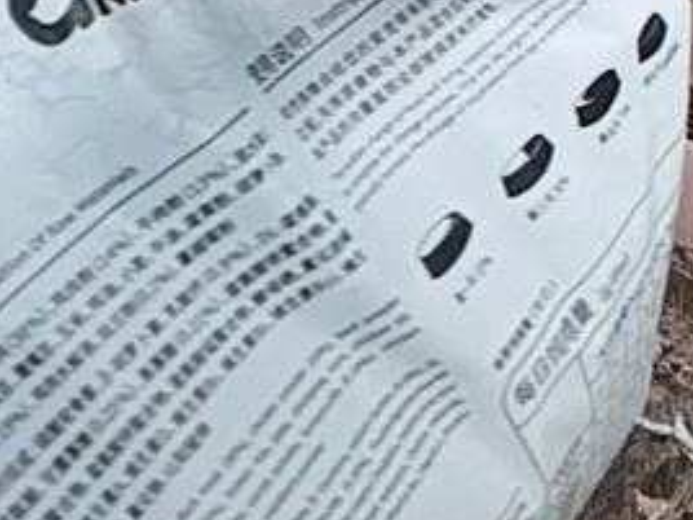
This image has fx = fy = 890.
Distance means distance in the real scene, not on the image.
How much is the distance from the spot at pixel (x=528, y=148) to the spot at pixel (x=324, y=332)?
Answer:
Close to 2.8 inches.
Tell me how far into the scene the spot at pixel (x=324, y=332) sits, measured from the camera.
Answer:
Roughly 6.6 inches from the viewpoint.
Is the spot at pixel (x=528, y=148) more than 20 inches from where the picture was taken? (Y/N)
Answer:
N
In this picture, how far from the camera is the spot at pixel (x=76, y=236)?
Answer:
About 5.7 inches.
